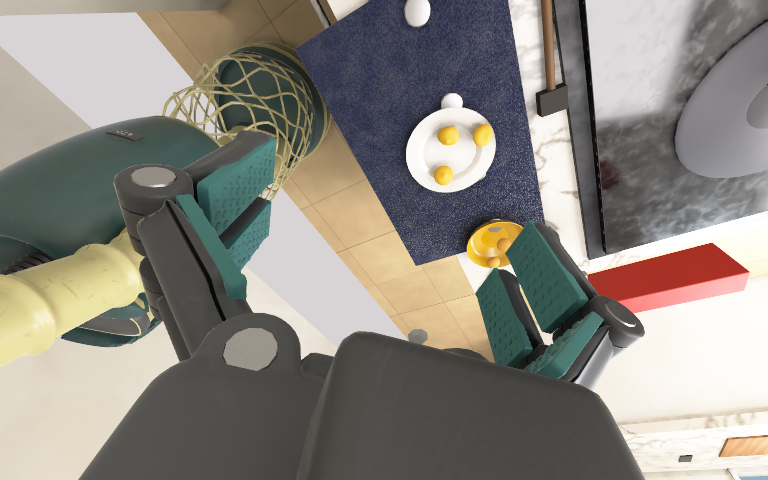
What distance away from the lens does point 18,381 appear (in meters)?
1.178

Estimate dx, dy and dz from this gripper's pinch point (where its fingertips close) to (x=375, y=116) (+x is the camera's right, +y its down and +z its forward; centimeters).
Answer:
(-2.4, -29.1, 55.4)

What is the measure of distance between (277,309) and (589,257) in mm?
2363

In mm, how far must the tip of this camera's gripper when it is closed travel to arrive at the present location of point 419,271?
2216

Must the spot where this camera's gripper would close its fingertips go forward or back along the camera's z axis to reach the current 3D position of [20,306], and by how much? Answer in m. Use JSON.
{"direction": "forward", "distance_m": 0.178}

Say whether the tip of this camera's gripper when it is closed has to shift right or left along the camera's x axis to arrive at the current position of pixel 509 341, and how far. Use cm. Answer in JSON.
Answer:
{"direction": "right", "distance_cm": 4.8}

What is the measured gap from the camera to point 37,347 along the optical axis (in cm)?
33.5

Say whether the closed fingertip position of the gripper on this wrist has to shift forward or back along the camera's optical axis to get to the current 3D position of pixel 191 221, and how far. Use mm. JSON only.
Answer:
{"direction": "back", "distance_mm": 70}

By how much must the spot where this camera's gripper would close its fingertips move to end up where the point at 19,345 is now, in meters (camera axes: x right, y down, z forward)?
(-0.400, 0.121, 0.176)

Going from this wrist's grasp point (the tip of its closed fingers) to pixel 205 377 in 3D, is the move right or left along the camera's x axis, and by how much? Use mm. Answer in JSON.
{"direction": "left", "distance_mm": 29}

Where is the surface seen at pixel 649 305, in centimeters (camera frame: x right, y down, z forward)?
(57.8, 14.3, 62.4)

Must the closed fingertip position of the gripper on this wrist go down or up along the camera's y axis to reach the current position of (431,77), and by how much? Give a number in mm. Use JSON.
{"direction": "up", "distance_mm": 351}

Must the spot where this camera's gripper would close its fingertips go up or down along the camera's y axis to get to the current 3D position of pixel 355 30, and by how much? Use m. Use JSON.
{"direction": "up", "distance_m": 0.422}

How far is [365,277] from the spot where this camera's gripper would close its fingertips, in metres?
2.296

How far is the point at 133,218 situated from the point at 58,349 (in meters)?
1.949

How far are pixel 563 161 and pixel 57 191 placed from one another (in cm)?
106.0

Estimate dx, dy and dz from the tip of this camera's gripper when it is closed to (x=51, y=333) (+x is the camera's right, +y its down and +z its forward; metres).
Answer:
(-0.393, 0.116, 0.200)

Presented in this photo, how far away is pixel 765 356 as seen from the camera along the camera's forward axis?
1814 millimetres

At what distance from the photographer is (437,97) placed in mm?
655

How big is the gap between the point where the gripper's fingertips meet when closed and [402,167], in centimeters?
66.1
